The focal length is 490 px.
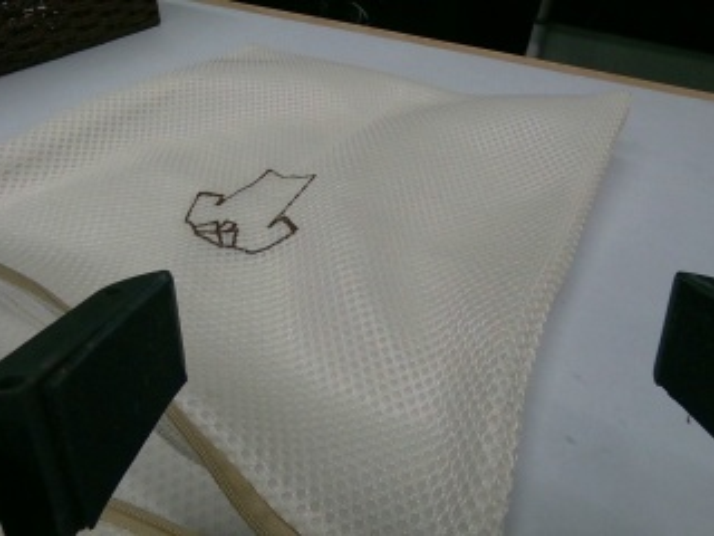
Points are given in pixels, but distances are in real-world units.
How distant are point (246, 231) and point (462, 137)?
0.130 m

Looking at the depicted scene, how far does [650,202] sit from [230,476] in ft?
0.817

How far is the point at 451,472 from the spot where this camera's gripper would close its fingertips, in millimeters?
59

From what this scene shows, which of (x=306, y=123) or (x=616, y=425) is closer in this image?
(x=616, y=425)

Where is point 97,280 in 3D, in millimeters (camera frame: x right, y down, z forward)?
(-105, 5, 200)

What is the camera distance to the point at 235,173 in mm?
262

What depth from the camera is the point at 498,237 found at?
213 mm

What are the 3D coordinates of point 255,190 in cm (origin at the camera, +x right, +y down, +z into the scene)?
(-5.2, -3.9, 25.0)

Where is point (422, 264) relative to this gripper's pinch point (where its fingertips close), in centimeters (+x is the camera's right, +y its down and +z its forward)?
(1.5, -0.8, 9.2)

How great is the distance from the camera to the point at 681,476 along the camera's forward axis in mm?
146

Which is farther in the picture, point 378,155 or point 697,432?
point 378,155

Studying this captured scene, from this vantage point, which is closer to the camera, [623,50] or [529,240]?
[529,240]

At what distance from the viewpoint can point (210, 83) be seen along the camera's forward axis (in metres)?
0.312

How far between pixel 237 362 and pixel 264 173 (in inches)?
4.92

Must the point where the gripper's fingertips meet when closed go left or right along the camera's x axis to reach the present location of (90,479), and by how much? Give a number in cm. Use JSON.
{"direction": "left", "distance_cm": 4.8}

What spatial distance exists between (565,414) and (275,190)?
0.168 m

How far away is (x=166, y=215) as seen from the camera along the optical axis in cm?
23.4

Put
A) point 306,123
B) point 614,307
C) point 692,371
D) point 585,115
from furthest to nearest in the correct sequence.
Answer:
point 306,123, point 585,115, point 614,307, point 692,371

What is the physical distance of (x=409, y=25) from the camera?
5.321ft

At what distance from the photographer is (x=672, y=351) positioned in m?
0.087

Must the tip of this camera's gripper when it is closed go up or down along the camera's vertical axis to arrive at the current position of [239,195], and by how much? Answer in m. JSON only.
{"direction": "up", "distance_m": 0.043}

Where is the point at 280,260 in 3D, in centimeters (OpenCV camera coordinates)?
(-3.3, -0.3, 21.0)

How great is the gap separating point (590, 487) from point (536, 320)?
5.5cm

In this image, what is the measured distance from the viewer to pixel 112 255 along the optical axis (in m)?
0.214

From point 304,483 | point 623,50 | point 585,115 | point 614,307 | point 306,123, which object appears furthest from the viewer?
point 623,50

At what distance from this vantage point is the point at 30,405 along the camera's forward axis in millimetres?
57

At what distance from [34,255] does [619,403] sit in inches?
9.45
